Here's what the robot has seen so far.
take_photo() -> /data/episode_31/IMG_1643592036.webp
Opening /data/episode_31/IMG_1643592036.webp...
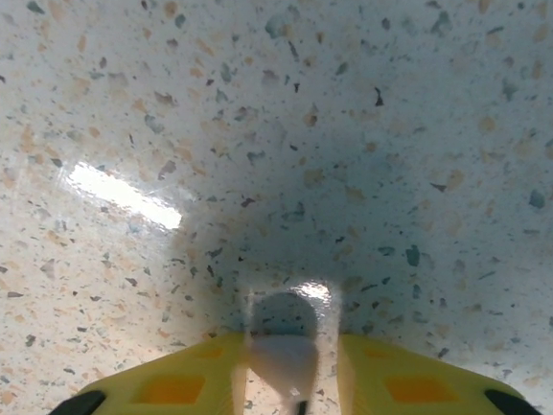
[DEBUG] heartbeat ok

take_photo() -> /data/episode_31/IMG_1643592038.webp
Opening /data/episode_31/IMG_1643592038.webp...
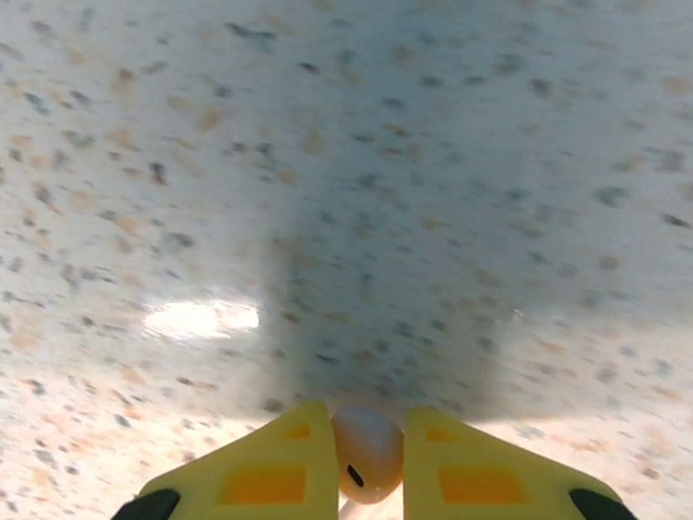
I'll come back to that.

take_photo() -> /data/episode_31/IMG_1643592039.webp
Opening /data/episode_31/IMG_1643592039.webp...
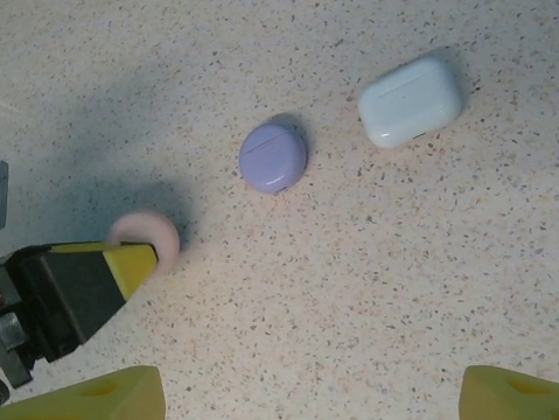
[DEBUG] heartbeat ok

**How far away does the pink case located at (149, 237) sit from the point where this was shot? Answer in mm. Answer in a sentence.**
I'd estimate 322 mm.

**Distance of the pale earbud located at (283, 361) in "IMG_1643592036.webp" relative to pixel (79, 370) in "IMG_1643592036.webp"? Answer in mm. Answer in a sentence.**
I'd say 55 mm.

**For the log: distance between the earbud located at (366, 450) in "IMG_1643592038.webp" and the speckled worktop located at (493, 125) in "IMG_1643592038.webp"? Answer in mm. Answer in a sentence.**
They're about 57 mm apart.

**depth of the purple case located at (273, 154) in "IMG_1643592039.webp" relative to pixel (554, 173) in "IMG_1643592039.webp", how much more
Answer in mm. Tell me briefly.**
By about 65 mm.

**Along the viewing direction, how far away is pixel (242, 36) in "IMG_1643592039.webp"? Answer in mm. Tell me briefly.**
About 365 mm from the camera.

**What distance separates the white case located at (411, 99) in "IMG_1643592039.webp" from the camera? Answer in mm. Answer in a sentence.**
The depth is 268 mm.

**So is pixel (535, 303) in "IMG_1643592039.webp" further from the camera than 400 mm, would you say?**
no

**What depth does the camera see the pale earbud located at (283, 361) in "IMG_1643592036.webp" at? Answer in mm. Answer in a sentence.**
It's about 89 mm away.

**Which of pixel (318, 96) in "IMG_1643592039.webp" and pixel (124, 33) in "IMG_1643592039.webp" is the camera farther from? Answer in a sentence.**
Pixel (124, 33) in "IMG_1643592039.webp" lies farther out.

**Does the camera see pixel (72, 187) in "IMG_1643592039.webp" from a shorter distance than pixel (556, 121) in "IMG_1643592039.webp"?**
no

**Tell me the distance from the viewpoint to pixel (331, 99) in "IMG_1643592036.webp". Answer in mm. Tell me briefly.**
Approximately 68 mm.

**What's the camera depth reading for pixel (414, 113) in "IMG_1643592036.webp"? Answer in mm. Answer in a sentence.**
Its depth is about 68 mm.

